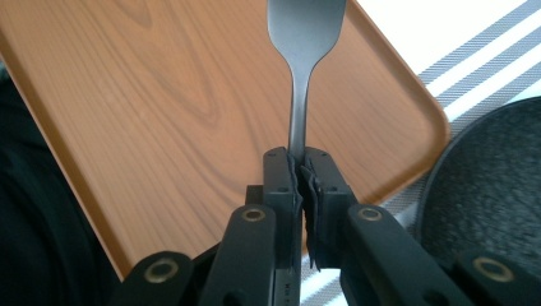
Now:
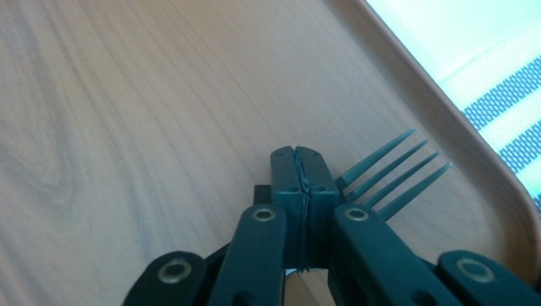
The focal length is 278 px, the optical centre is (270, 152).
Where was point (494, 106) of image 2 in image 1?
[440, 71]
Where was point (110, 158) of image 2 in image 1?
[233, 100]
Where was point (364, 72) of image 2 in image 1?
[367, 53]
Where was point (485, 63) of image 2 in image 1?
[437, 46]
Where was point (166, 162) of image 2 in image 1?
[262, 101]
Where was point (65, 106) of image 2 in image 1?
[208, 73]
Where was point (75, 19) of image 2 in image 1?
[209, 26]
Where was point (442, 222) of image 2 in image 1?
[404, 131]
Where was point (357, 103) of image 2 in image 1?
[363, 70]
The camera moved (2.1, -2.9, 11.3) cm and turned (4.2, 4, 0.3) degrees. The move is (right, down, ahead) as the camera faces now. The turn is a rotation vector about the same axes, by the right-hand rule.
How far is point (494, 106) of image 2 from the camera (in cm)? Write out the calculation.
Match in image 1: (440, 71)
Lens distortion: small
Without the rotation = (440, 71) rotated by (-4.2, -4, -0.3) degrees = (411, 95)
Shift in x = 411 - 494 = -83 px
Pixels from centre = 411 - 270 = 141 px
Depth = (focal length × move right - pixels from centre × move ahead) / shift = (278 × 2.1 - 141 × 11.3) / (-83) = (583.8 - 1593.3) / (-83) = -1009.5 / (-83) = 12.2 cm
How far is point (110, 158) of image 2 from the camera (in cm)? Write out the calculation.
Match in image 1: (233, 100)
Lens distortion: small
Without the rotation = (233, 100) rotated by (-4.2, -4, -0.3) degrees = (213, 121)
Shift in x = 213 - 110 = 103 px
Pixels from centre = 213 - 270 = -57 px
Depth = (focal length × move right - pixels from centre × move ahead) / shift = (278 × 2.1 - (-57) × 11.3) / 103 = (583.8 - (-644.1)) / 103 = 1227.9 / 103 = 11.9 cm
